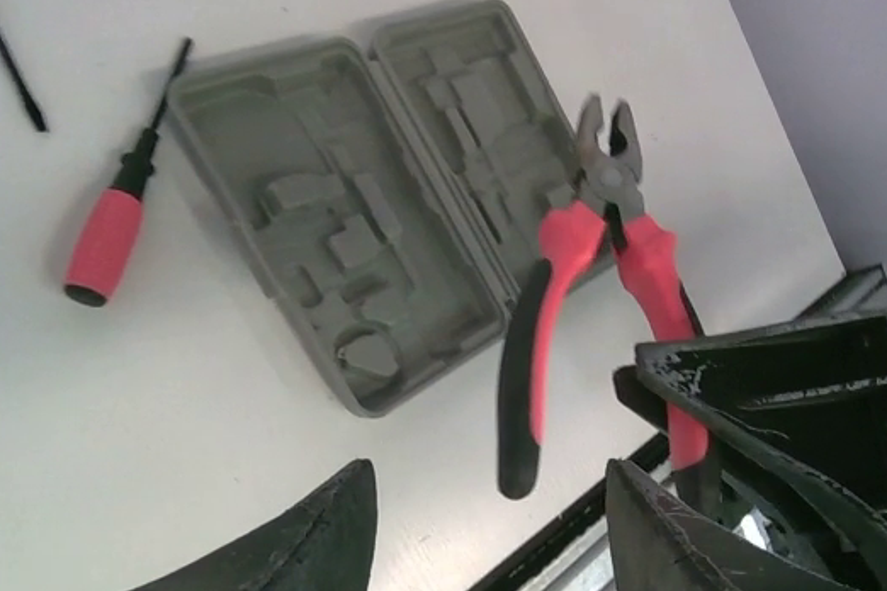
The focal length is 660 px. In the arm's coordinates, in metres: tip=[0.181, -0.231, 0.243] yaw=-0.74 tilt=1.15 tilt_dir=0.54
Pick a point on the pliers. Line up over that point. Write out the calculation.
Pliers: at (609, 206)
Where the gripper would land: (254, 506)
Error right in the picture: about 0.075 m
Error up in the picture: about 0.103 m
Picture right, in the arm's axes = (cos(yaw), sin(yaw)) = (cos(-0.74), sin(-0.74)) = (0.738, -0.674)
Picture up, in the arm's axes = (-sin(yaw), cos(yaw)) = (0.674, 0.738)
Move = error right * picture right + error up * picture up = 0.075 * (0.738, -0.674) + 0.103 * (0.674, 0.738) = (0.125, 0.025) m
Target = tip + move = (0.181, -0.231) + (0.125, 0.025) = (0.306, -0.206) m
Length of the move = sqrt(0.125^2 + 0.025^2) = 0.127 m
Lined up before moving (within 0.02 m)? 0.127 >= 0.02, so no
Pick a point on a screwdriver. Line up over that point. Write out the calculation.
Screwdriver: at (107, 240)
Where the gripper would land: (254, 506)
Error right in the picture: about -0.078 m
Error up in the picture: about 0.121 m
Picture right, in the arm's axes = (cos(yaw), sin(yaw)) = (cos(-0.74), sin(-0.74)) = (0.738, -0.674)
Picture up, in the arm's axes = (-sin(yaw), cos(yaw)) = (0.674, 0.738)
Move = error right * picture right + error up * picture up = -0.078 * (0.738, -0.674) + 0.121 * (0.674, 0.738) = (0.024, 0.142) m
Target = tip + move = (0.181, -0.231) + (0.024, 0.142) = (0.205, -0.089) m
Length of the move = sqrt(0.024^2 + 0.142^2) = 0.144 m
Lined up before moving (within 0.02 m)? 0.144 >= 0.02, so no
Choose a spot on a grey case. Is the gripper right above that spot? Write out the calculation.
Grey case: at (386, 185)
Where the gripper would land: (254, 506)
Error right in the picture: about 0.065 m
Error up in the picture: about 0.195 m
Picture right, in the arm's axes = (cos(yaw), sin(yaw)) = (cos(-0.74), sin(-0.74)) = (0.738, -0.674)
Picture up, in the arm's axes = (-sin(yaw), cos(yaw)) = (0.674, 0.738)
Move = error right * picture right + error up * picture up = 0.065 * (0.738, -0.674) + 0.195 * (0.674, 0.738) = (0.179, 0.100) m
Target = tip + move = (0.181, -0.231) + (0.179, 0.100) = (0.360, -0.131) m
Length of the move = sqrt(0.179^2 + 0.100^2) = 0.205 m
Lined up (within 0.02 m)? 0.205 >= 0.02, so no
